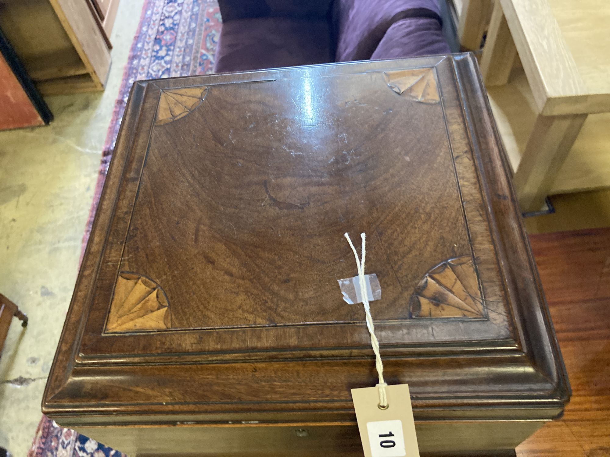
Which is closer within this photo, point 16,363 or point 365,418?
point 365,418

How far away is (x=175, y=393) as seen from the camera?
546mm

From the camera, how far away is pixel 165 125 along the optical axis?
0.80 metres

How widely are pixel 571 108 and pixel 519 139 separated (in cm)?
43

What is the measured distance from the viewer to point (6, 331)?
1.36 metres

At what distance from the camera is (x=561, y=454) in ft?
2.32

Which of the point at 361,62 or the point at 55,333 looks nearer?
the point at 361,62

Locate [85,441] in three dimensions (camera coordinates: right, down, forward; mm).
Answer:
(-614, 596, 1260)

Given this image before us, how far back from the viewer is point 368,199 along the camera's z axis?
66 cm

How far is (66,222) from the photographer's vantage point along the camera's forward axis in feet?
5.56

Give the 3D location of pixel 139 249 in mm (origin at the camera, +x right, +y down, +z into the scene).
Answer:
(-241, 30, 657)

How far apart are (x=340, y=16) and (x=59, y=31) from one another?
51.3 inches

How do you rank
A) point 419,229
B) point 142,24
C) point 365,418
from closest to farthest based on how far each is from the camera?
point 365,418
point 419,229
point 142,24

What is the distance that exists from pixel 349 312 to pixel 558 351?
0.82 feet

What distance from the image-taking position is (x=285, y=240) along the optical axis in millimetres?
633

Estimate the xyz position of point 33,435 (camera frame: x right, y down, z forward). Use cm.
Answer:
(-77, 59, 128)

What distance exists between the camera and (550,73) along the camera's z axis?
0.79 m

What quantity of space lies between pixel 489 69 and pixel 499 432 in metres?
0.96

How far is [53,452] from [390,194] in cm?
122

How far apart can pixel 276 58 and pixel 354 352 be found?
111 centimetres

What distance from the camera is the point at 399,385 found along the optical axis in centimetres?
51

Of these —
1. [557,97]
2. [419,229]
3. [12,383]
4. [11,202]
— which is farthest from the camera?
[11,202]

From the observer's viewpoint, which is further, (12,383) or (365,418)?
(12,383)
